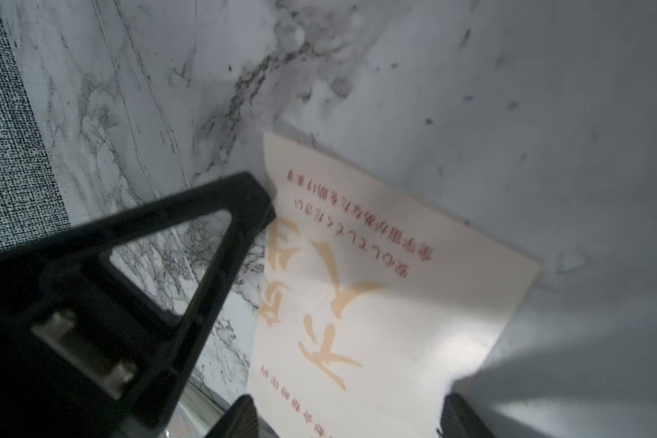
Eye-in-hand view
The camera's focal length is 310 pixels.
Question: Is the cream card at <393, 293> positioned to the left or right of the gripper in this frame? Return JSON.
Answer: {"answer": "right"}

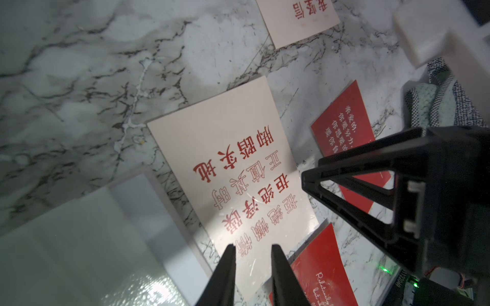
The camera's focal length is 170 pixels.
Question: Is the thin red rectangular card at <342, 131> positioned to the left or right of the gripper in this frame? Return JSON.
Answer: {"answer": "right"}

